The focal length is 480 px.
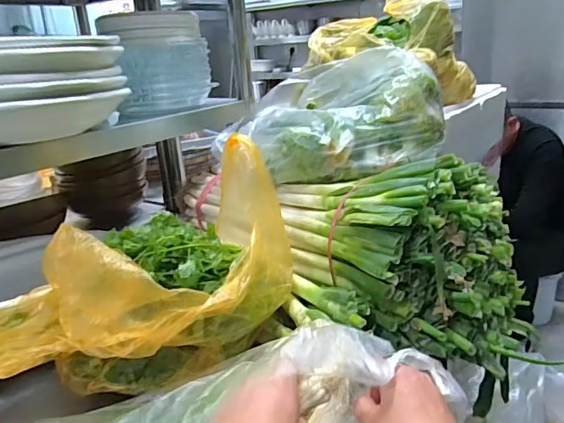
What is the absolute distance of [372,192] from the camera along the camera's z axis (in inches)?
26.72

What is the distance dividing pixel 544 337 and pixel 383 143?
186.0 centimetres

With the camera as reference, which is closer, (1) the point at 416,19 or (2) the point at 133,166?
(1) the point at 416,19

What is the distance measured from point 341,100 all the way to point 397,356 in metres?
0.55

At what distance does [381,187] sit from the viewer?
0.67 m

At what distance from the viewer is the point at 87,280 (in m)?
0.54

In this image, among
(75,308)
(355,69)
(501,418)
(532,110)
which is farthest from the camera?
(532,110)

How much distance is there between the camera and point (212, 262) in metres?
0.60

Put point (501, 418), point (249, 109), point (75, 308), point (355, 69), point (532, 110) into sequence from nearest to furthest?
point (75, 308)
point (355, 69)
point (249, 109)
point (501, 418)
point (532, 110)

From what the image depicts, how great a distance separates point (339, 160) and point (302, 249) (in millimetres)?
154

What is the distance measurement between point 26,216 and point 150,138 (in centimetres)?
38.9

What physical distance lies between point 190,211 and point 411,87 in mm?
511

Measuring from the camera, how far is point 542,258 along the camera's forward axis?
71.18 inches

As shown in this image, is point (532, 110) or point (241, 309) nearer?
point (241, 309)

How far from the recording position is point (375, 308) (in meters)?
0.66

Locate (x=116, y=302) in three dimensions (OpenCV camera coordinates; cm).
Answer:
(-17.6, 9.8, 52.4)

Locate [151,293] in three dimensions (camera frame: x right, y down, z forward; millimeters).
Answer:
(-139, 87, 522)

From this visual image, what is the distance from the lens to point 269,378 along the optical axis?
1.275 ft

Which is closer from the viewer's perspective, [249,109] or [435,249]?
[435,249]

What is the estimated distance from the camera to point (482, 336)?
2.156ft

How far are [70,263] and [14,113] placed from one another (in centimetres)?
34.6

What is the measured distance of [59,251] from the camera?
56.0 centimetres

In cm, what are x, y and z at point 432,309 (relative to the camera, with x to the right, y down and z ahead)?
(20.1, 13.1, 63.8)
